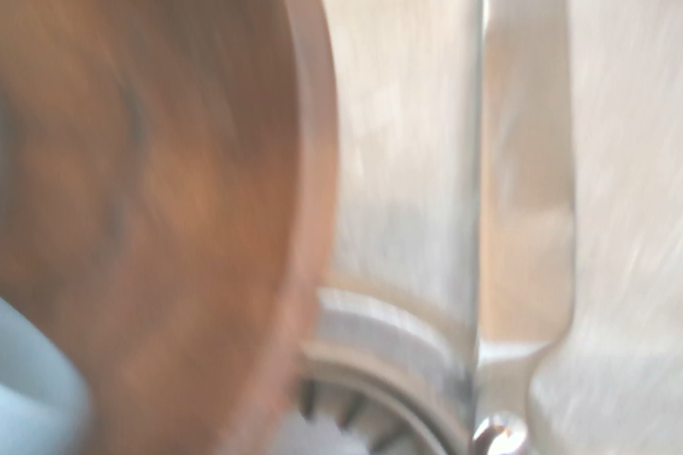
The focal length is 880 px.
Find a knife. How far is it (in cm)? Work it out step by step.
Position in the image: (528, 170)
Edges: (480, 154), (572, 157)
Apparent size = √((572 - 480)² + (157 - 154)²) = 92 px
Actual size ≈ 1.9 cm
Distance from the camera = focal length × actual size / apparent size = 880 × 1.9 / 92 = 18.2 cm
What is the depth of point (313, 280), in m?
0.134
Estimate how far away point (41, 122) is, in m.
0.175
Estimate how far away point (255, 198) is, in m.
0.152
